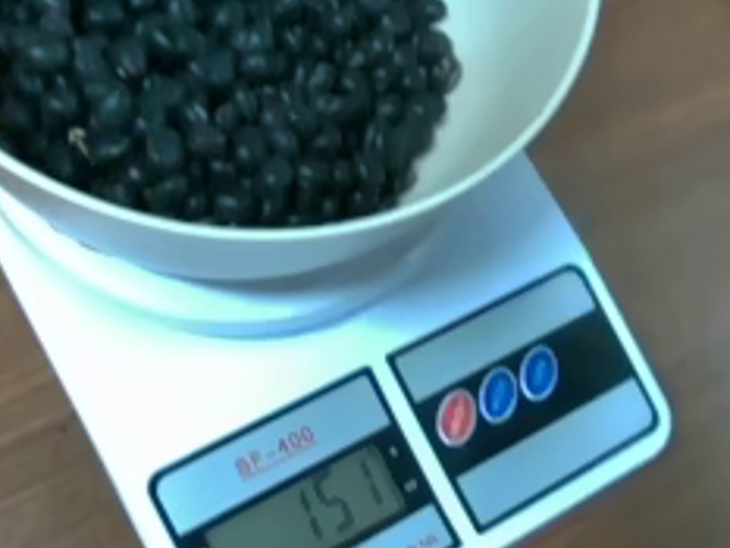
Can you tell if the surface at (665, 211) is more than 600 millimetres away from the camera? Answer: No
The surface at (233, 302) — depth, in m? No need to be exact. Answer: 0.26
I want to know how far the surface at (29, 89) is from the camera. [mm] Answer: 246
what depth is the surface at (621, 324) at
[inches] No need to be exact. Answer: 12
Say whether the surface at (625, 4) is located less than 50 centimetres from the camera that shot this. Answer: Yes
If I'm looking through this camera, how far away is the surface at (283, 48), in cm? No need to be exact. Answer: 28
